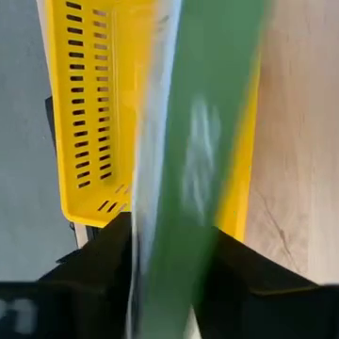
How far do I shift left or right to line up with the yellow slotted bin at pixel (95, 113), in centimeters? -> Left by 3.4 centimeters.
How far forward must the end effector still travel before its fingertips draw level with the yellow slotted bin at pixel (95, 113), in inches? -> 4.3 inches.
